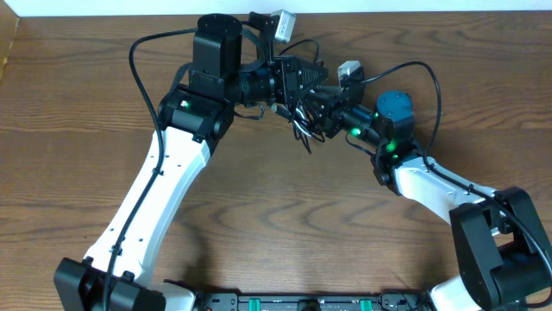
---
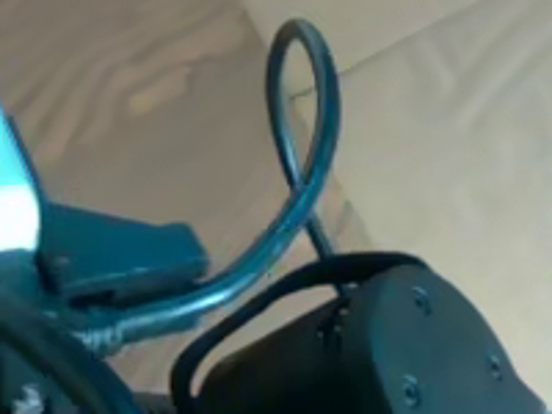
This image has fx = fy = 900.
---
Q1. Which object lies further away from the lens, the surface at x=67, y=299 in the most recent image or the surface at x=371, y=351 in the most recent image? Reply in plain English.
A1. The surface at x=371, y=351 in the most recent image is further away.

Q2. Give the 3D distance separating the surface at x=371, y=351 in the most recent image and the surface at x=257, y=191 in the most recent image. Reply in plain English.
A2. 24.3 inches or so.

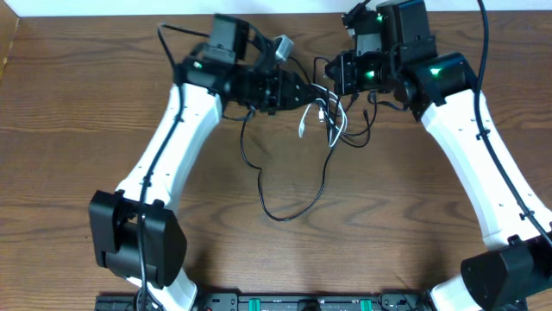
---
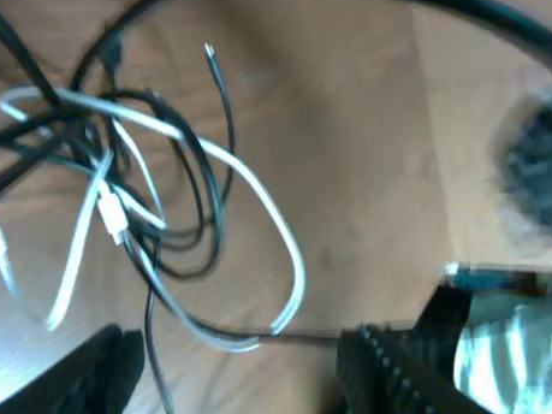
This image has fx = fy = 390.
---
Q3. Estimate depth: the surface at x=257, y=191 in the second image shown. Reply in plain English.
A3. The camera is 31.5 inches from the surface at x=257, y=191 in the second image shown.

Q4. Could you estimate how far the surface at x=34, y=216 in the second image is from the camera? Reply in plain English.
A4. Roughly 5.9 inches from the viewpoint.

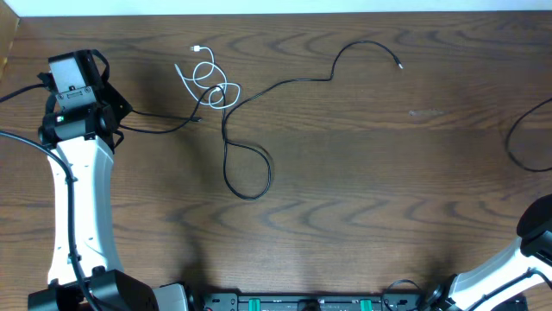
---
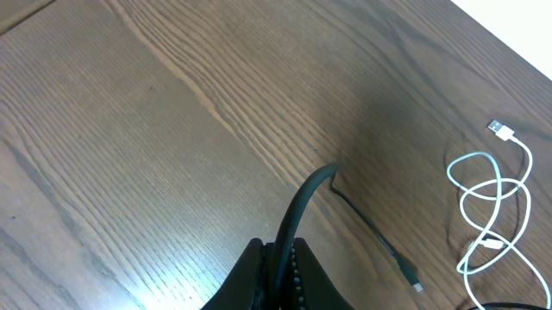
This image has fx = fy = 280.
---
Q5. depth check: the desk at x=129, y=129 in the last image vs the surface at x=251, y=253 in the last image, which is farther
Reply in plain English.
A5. That would be the desk at x=129, y=129 in the last image.

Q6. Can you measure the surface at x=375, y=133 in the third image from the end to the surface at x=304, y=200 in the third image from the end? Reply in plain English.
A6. 8.8 inches

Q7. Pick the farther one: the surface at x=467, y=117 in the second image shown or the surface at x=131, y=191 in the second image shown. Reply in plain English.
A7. Farther: the surface at x=467, y=117 in the second image shown

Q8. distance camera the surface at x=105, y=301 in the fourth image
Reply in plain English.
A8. Close to 11.1 inches.

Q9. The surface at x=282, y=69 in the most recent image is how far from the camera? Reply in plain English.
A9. I'd say 13.8 inches.

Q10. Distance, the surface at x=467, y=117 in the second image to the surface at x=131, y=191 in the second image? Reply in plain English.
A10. Looks like 14.4 inches.

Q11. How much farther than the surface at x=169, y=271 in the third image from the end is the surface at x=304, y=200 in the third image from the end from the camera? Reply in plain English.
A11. Estimated 6.1 inches.

